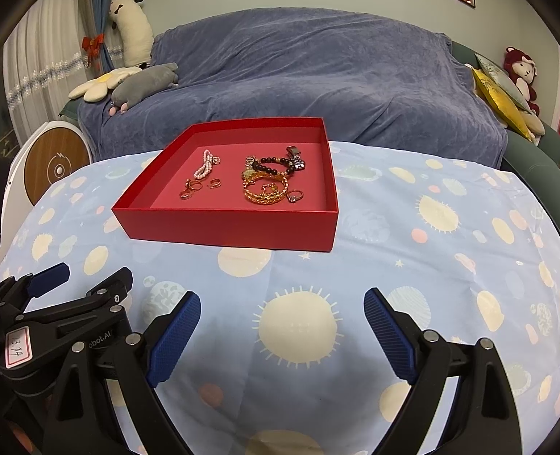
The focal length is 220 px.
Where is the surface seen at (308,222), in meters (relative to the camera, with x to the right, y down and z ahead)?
(0.023, -0.004, 0.183)

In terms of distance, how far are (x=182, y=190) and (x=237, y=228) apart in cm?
15.1

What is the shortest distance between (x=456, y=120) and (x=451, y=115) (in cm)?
2.8

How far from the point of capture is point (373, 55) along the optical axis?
33.79 inches

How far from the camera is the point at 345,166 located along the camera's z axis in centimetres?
30.8

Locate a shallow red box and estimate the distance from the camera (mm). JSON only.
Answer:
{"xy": [229, 227], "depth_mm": 198}

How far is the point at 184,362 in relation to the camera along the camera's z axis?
138 millimetres

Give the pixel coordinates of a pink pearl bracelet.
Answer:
[204,166]

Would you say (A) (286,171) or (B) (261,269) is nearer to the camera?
(B) (261,269)

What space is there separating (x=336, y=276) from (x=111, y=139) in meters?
1.229

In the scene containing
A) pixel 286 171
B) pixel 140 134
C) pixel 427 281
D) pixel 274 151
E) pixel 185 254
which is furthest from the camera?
pixel 140 134

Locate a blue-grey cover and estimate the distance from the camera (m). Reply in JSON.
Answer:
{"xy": [298, 72], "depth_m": 0.906}

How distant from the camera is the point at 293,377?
13.2 cm

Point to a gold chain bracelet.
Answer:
(265,194)

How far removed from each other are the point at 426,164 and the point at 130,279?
0.455 meters

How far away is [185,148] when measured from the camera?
35.1cm

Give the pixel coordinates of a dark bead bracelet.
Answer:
(273, 163)

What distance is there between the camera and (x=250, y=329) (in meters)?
0.160

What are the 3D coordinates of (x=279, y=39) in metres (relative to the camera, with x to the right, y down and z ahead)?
(-0.004, -1.000, 0.878)

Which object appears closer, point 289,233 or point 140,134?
point 289,233

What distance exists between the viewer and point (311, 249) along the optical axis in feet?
0.682

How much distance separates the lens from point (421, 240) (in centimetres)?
20.6
